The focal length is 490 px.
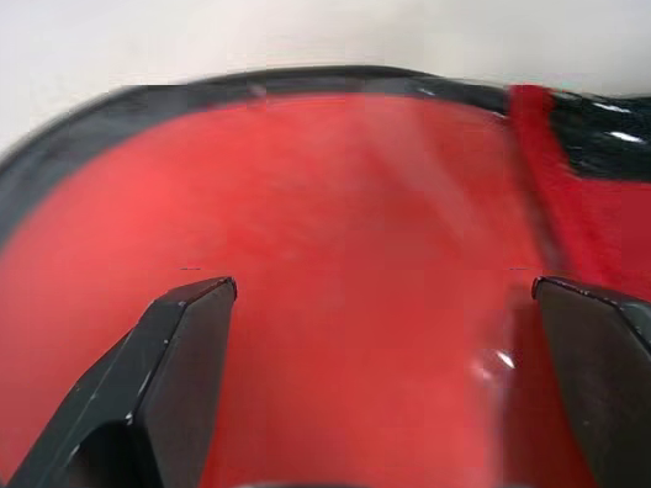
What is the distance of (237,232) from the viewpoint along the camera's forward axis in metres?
0.128

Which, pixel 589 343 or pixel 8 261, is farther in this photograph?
pixel 8 261

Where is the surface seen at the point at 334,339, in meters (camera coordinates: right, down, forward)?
(0.002, 0.021, 0.104)

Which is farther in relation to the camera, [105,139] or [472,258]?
[105,139]

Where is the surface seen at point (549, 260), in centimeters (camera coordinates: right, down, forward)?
(5.3, 0.4, 11.2)

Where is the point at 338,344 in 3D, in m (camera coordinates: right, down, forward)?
(0.003, 0.021, 0.103)

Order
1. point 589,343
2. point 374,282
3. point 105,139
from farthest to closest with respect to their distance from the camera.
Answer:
point 105,139
point 374,282
point 589,343

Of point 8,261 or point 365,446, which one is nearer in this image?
point 365,446

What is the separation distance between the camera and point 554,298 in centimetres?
9.2

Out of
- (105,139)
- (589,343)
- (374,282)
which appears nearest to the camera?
(589,343)

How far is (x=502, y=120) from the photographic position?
144mm

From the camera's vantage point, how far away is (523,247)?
11.5 cm

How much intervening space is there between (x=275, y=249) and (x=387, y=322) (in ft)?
0.114

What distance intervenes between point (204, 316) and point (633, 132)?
0.127 metres

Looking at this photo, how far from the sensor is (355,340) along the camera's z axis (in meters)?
0.104

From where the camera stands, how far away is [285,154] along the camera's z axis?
5.74 inches

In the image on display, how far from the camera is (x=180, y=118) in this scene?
16.0cm

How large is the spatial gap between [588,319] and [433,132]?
8.2cm

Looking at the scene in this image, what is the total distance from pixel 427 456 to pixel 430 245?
50 millimetres

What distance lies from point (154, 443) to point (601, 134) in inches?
5.36

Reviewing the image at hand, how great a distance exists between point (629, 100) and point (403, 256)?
0.295 ft

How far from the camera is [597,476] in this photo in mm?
74

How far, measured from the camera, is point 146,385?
0.204ft
